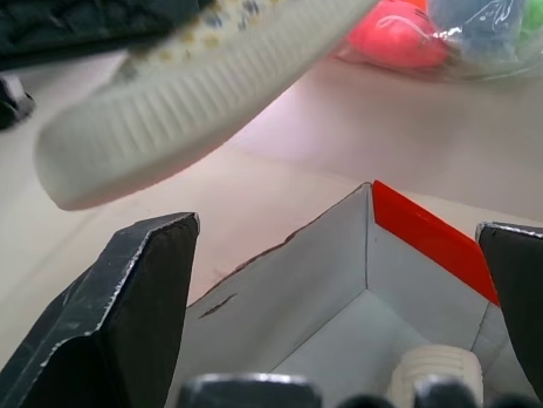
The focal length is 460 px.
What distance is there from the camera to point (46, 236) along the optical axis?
31.2 centimetres

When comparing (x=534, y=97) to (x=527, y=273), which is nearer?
(x=527, y=273)

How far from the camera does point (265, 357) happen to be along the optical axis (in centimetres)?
22.7

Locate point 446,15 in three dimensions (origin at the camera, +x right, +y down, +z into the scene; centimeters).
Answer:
(13.8, -14.9, 35.4)

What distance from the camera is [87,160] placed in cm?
14.0

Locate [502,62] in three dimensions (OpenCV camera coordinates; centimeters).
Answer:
(18.3, -11.2, 35.1)

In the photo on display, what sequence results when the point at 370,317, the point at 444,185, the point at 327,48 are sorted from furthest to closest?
1. the point at 444,185
2. the point at 370,317
3. the point at 327,48

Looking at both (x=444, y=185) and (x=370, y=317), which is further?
(x=444, y=185)

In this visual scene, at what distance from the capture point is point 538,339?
0.076 m

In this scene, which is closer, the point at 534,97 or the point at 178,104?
the point at 178,104

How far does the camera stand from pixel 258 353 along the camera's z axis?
22.1 cm

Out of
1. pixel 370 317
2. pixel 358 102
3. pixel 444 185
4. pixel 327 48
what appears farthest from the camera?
pixel 358 102

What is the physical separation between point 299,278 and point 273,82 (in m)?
0.089

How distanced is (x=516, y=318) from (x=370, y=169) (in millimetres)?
251

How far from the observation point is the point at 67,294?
0.213 feet

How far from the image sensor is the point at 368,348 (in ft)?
0.767

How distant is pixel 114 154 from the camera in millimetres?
138

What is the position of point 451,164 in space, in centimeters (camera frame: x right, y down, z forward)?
(13.0, -2.8, 32.5)

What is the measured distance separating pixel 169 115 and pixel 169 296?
0.240 ft

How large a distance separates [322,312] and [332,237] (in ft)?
0.178

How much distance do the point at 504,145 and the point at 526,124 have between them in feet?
0.116

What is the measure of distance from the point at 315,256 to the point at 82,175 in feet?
0.342

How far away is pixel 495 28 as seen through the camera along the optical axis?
340 millimetres
